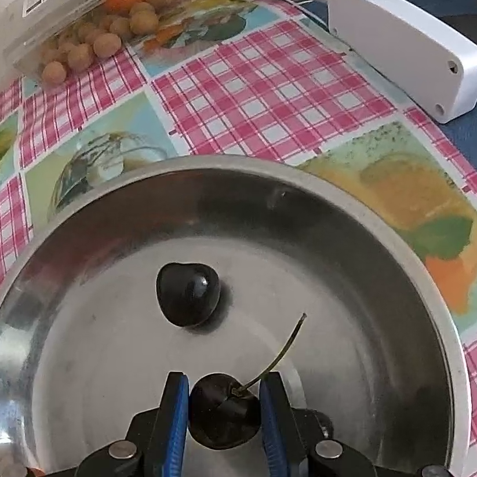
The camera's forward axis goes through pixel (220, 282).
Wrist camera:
What translation vector, in centimeters, points from the camera to the dark cherry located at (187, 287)? Axes: x right, y down, z forward. [-1.4, -0.2, 15.2]
